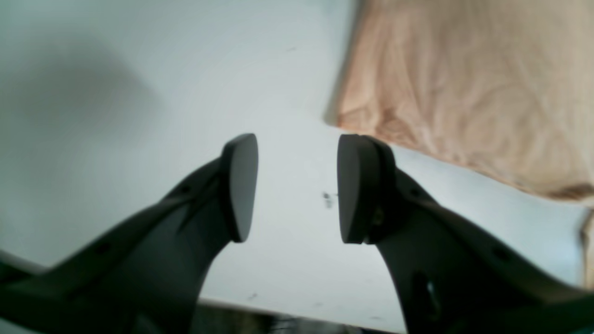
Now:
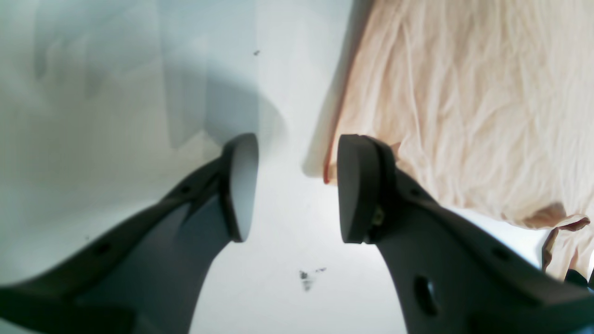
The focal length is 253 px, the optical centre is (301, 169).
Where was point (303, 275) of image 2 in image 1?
[326, 195]
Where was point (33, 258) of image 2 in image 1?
[177, 153]
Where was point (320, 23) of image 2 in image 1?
[331, 31]
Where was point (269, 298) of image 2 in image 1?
[301, 207]
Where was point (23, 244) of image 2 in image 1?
[174, 145]
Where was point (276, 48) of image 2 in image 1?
[305, 46]
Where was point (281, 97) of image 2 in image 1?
[308, 73]
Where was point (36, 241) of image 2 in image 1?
[180, 144]
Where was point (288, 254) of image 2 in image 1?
[314, 177]
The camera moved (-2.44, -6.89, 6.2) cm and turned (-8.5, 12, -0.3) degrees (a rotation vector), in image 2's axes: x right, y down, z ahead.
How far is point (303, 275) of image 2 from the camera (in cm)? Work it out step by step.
Match in image 1: (326, 195)
Lens distortion: small
Without the rotation = (326, 195) rotated by (8.5, -12, 0.3) degrees = (273, 157)
Disparity in y = 157 - 275 = -118 px
Pixels from centre = 157 - 169 = -12 px
Depth = (focal length * move down - pixels from centre * move ahead) / disparity = (253 * (-6.89) - (-12) * 6.2) / (-118) = (-1743.17 - (-74.4)) / (-118) = -1668.77 / (-118) = 14.1 cm
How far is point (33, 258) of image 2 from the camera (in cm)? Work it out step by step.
Match in image 1: (177, 153)
Lens distortion: too large to triangulate
Depth by eye ~ 8.9 cm
